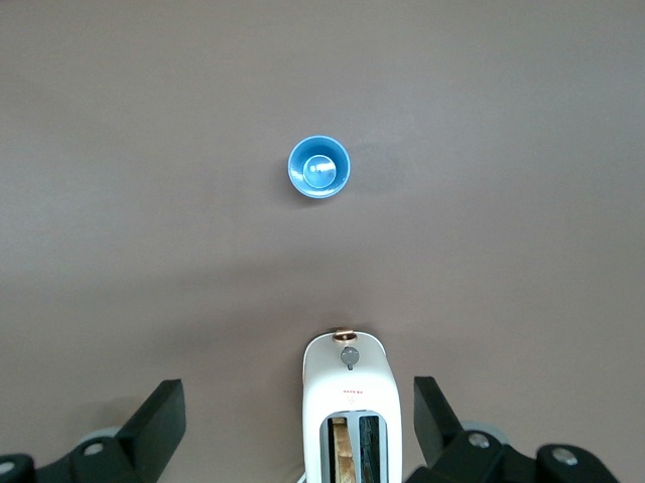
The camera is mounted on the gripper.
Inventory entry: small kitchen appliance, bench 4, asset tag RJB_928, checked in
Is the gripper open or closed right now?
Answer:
open
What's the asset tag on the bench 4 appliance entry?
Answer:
RJB_928
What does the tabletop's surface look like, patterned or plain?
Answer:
It's a plain, smooth grey-beige surface with no printed pattern.
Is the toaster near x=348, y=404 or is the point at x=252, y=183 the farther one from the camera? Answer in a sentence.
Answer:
The point at x=252, y=183 is more distant.
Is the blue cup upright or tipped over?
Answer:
upright
